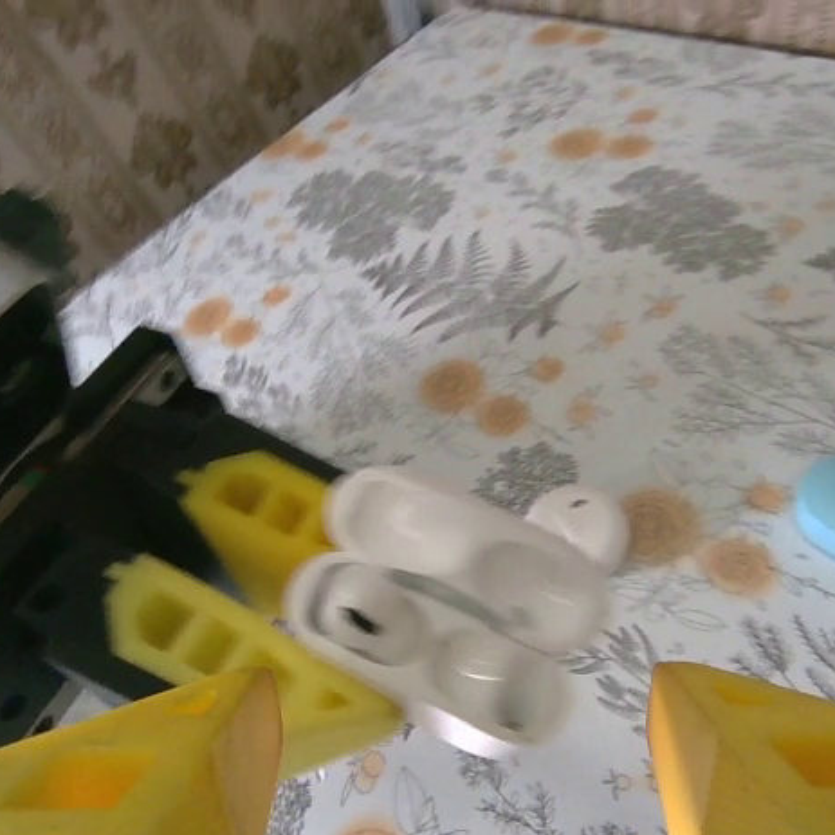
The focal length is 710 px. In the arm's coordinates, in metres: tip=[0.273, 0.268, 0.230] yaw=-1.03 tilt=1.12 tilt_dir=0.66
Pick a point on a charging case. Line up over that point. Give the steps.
Charging case: pixel (448, 603)
Where the gripper would land: below the picture
Gap right in the picture ≈ -0.011 m
Gap up in the picture ≈ 0.030 m
Picture right, in the arm's axes = (cos(yaw), sin(yaw)) = (cos(-1.03), sin(-1.03)) = (0.515, -0.857)
Picture up, in the arm's axes = (-sin(yaw), cos(yaw)) = (0.857, 0.515)
Move = gap right × picture right + gap up × picture up = -0.011 × (0.515, -0.857) + 0.030 × (0.857, 0.515) = (0.020, 0.025) m
New position = tip + move = (0.273, 0.268) + (0.020, 0.025) = (0.293, 0.293) m
Length of the move = √(0.020² + 0.025²) = 0.032 m
Lined up already (within 0.02 m)? 0.032 ≥ 0.02, so no
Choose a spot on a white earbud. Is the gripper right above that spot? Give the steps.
White earbud: pixel (581, 514)
Where the gripper would land: below the picture
Gap right in the picture ≈ 0.012 m
Gap up in the picture ≈ 0.141 m
Picture right, in the arm's axes = (cos(yaw), sin(yaw)) = (cos(-1.03), sin(-1.03)) = (0.515, -0.857)
Picture up, in the arm's axes = (-sin(yaw), cos(yaw)) = (0.857, 0.515)
Move = gap right × picture right + gap up × picture up = 0.012 × (0.515, -0.857) + 0.141 × (0.857, 0.515) = (0.127, 0.062) m
New position = tip + move = (0.273, 0.268) + (0.127, 0.062) = (0.400, 0.330) m
Length of the move = √(0.127² + 0.062²) = 0.141 m
Lined up (within 0.02 m)? 0.141 ≥ 0.02, so no
